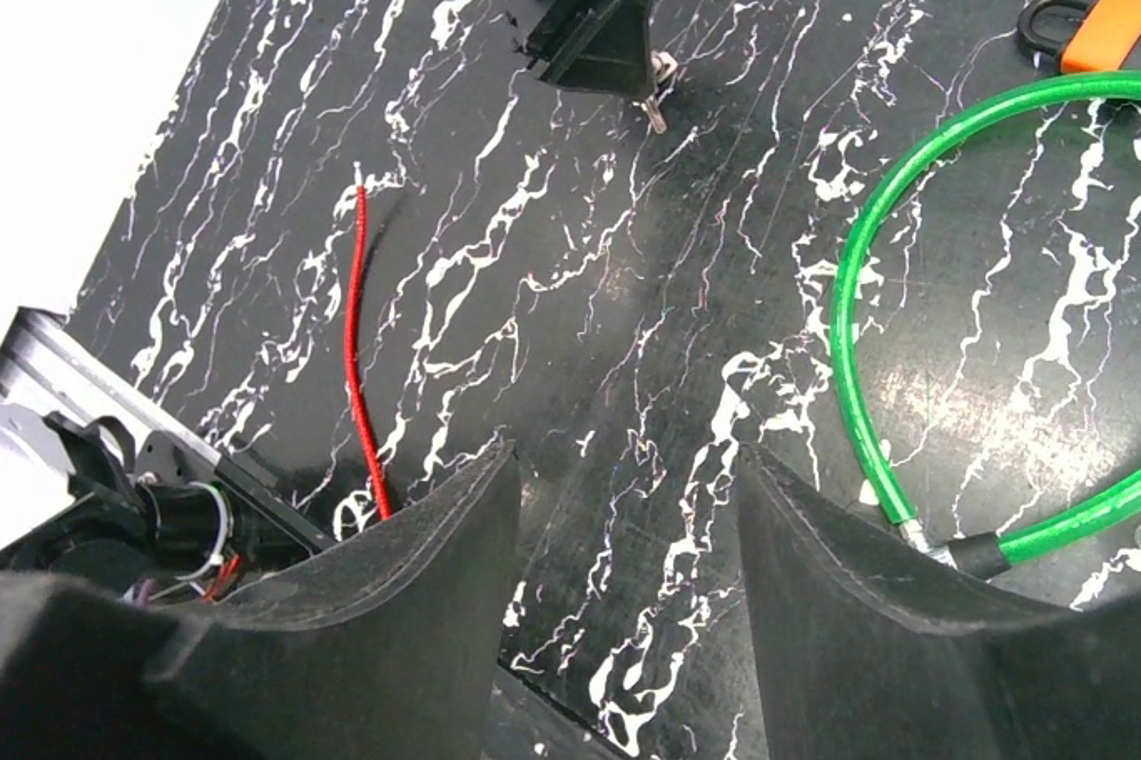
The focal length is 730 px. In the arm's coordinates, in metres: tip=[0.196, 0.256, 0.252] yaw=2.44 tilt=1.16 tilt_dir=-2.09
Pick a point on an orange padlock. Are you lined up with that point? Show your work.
Orange padlock: at (1136, 29)
Going straight down, the gripper lands at: (812, 512)
Error right in the image ≈ 0.166 m
Error up in the image ≈ 0.211 m
Image right, in the arm's axes = (cos(yaw), sin(yaw)) = (cos(2.44), sin(2.44)) = (-0.764, 0.645)
Image up, in the arm's axes = (-sin(yaw), cos(yaw)) = (-0.645, -0.764)
Move = error right × image right + error up × image up = 0.166 × (-0.764, 0.645) + 0.211 × (-0.645, -0.764) = (-0.263, -0.054) m
Goal = tip + move = (0.196, 0.256) + (-0.263, -0.054) = (-0.067, 0.202) m
Distance to move = √((-0.263)² + (-0.054)²) = 0.268 m
Lined up (within 0.02 m)? 0.268 ≥ 0.02, so no
